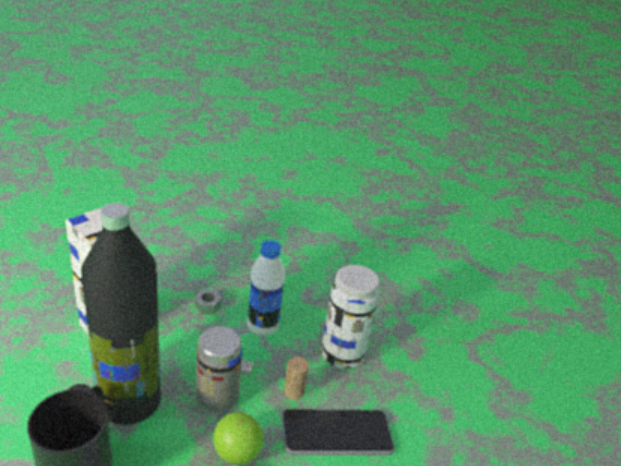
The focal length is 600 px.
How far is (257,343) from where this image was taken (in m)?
0.937

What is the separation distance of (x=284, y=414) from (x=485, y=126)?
1.208m

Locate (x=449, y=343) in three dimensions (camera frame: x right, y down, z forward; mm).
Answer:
(220, 178, 994)

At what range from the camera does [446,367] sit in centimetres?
94.9

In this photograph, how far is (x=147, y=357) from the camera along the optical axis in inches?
28.89

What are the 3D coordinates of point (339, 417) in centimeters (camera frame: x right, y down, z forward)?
(3.9, 25.2, 83.2)

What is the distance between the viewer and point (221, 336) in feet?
2.577

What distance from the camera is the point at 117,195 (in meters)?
1.241

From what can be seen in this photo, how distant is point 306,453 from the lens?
0.779 metres

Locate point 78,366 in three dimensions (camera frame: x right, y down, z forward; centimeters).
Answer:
(-33.8, 19.6, 85.0)

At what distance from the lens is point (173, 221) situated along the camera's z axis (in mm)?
1188

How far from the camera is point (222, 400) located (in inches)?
31.61

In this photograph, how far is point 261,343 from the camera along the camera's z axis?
938 millimetres
